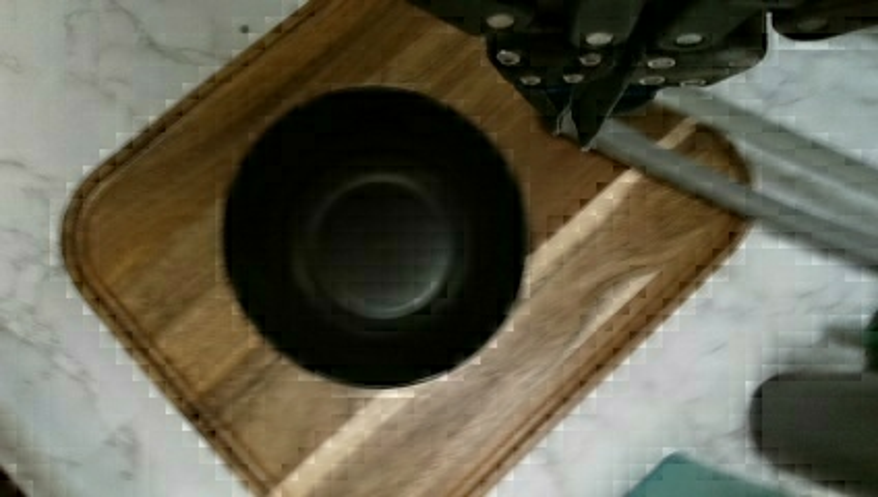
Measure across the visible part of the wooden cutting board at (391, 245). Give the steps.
True size ≈ 31.6 cm
Edge pixels: (221, 71), (558, 417)
Size in the image = √((558 − 221)² + (417 − 71)²) = 483 px
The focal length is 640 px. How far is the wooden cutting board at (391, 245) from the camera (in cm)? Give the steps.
Depth = focal length × true size ÷ size in the image = 640 × 31.6 ÷ 483 = 41.9 cm
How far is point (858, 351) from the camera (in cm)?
44.8
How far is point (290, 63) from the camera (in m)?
0.430
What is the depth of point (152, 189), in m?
0.411
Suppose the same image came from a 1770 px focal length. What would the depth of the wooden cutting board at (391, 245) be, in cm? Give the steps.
Depth = focal length × true size ÷ size in the image = 1770 × 31.6 ÷ 483 = 115.8 cm
